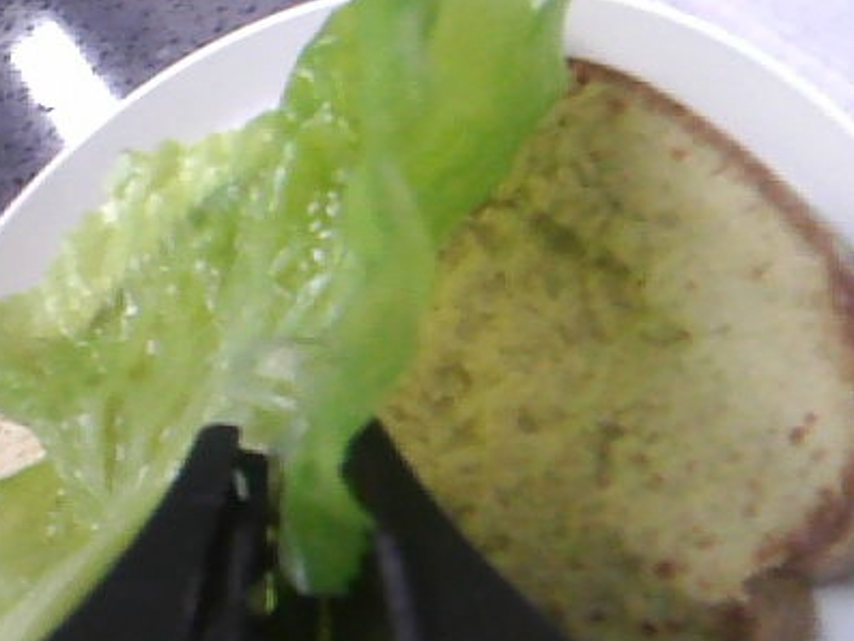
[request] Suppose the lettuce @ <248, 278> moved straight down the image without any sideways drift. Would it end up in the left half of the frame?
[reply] Yes.
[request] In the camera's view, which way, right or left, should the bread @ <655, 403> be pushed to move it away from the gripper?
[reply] Right.
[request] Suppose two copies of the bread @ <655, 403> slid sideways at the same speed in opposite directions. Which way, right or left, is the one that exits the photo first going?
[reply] Right.
